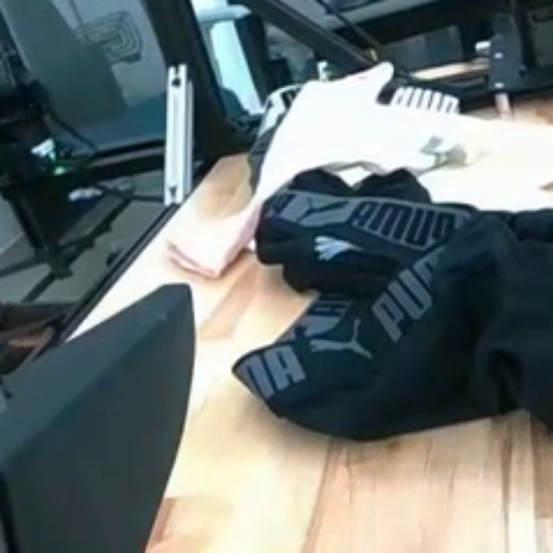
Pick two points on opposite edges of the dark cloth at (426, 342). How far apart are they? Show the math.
True size ≈ 11.7 cm
Edge pixels: (424, 428), (430, 204)
Size in the image = √((430 - 424)² + (428 - 204)²) = 224 px
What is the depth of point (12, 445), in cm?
6.3
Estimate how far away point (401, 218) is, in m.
0.41
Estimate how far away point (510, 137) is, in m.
0.61
